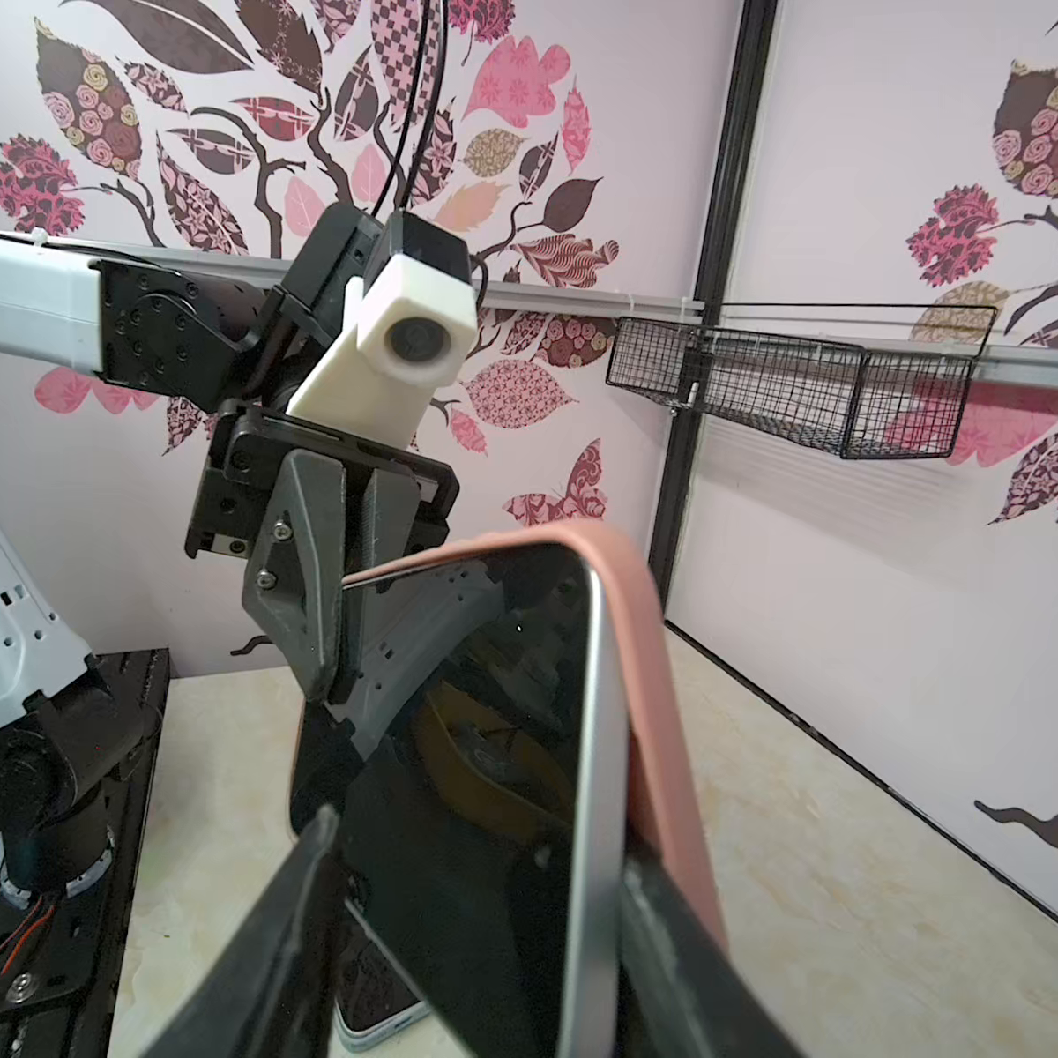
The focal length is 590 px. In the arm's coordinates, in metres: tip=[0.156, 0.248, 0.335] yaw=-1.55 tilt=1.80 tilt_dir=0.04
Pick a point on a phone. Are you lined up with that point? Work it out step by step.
Phone: pixel (494, 732)
Where the gripper would land if it went straight down: (470, 847)
Offset right in the picture ≈ 0.002 m
Offset up in the picture ≈ 0.005 m
Picture right, in the arm's axes = (cos(yaw), sin(yaw)) = (cos(-1.55), sin(-1.55)) = (0.021, -1.000)
Picture up, in the arm's axes = (-sin(yaw), cos(yaw)) = (1.000, 0.021)
Move = offset right · picture right + offset up · picture up = 0.002 · (0.021, -1.000) + 0.005 · (1.000, 0.021) = (0.005, -0.002) m
Target = tip + move = (0.156, 0.248) + (0.005, -0.002) = (0.161, 0.246) m
Length of the move = √(0.005² + (-0.002)²) = 0.005 m
Lined up (within 0.02 m)? 0.005 < 0.02, so yes
